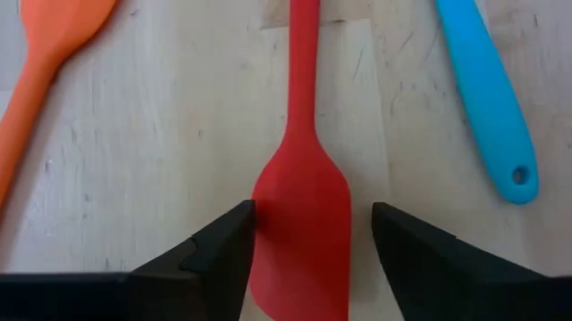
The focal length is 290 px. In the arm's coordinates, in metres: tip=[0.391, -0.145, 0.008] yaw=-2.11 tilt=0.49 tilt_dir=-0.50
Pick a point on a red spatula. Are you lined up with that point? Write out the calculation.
Red spatula: pixel (299, 222)
Going straight down, the gripper lands at: (315, 213)
Offset right in the picture ≈ -0.005 m
Offset up in the picture ≈ -0.003 m
Picture right, in the arm's axes = (cos(yaw), sin(yaw)) = (cos(-2.11), sin(-2.11)) = (-0.513, -0.858)
Picture up, in the arm's axes = (-sin(yaw), cos(yaw)) = (0.858, -0.513)
Move = offset right · picture right + offset up · picture up = -0.005 · (-0.513, -0.858) + (-0.003) · (0.858, -0.513) = (0.000, 0.006) m
Target = tip + move = (0.391, -0.145) + (0.000, 0.006) = (0.391, -0.139) m
Length of the move = √(0.000² + 0.006²) = 0.006 m
Lined up (within 0.02 m)? 0.006 < 0.02, so yes
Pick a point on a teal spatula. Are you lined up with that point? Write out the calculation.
Teal spatula: pixel (488, 94)
Going straight down, the gripper lands at: (315, 213)
Offset right in the picture ≈ 0.062 m
Offset up in the picture ≈ 0.043 m
Picture right, in the arm's axes = (cos(yaw), sin(yaw)) = (cos(-2.11), sin(-2.11)) = (-0.513, -0.858)
Picture up, in the arm's axes = (-sin(yaw), cos(yaw)) = (0.858, -0.513)
Move = offset right · picture right + offset up · picture up = 0.062 · (-0.513, -0.858) + 0.043 · (0.858, -0.513) = (0.005, -0.075) m
Target = tip + move = (0.391, -0.145) + (0.005, -0.075) = (0.396, -0.220) m
Length of the move = √(0.005² + (-0.075)²) = 0.075 m
Lined up (within 0.02 m)? 0.075 ≥ 0.02, so no
